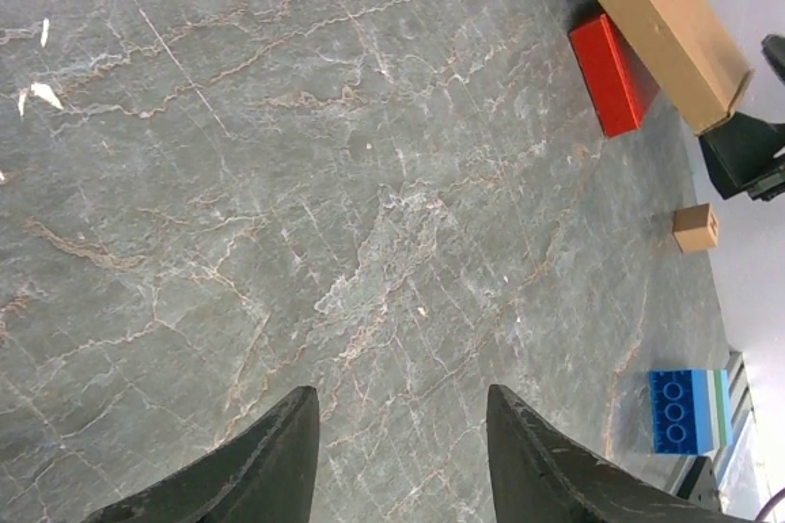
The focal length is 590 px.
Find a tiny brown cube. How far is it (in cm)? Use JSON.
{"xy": [694, 227], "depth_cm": 52.4}
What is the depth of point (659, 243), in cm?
50.3
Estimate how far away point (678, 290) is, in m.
0.53
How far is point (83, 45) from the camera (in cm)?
16.4
